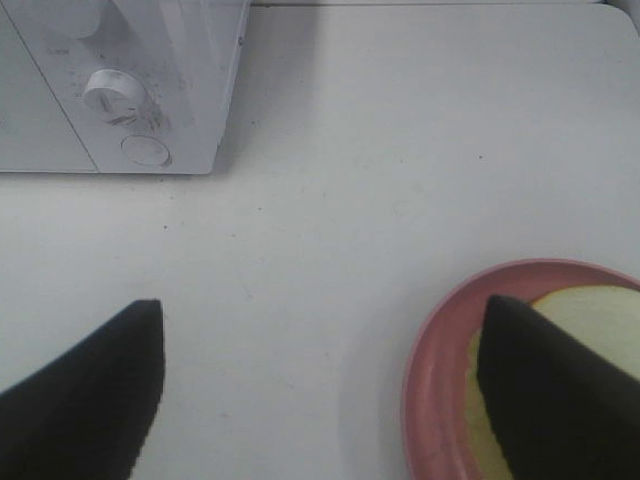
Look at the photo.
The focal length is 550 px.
Q1. Work out how far the gripper fingertips are from the sandwich at pixel (618, 323). I need it in cm. Tell me briefly.
A1. 27.3 centimeters.

Q2. How far forward must the end effector still travel before its fingertips draw even with the round salmon-pink plate at pixel (432, 374)? I need it in cm. Tell me briefly.
A2. 18.1 centimeters along the approach axis.

Q3. Find the left/right offset of the round salmon-pink plate at pixel (432, 374) relative to the tips of the gripper. I need it in cm. Tell me briefly.
A3. 7.3 centimeters right, roughly.

Q4. Using the camera on the wrist, should the hand be nudged up or down to point right at the round salmon-pink plate at pixel (432, 374)? Answer in a sentence.
A4. Move down in the image.

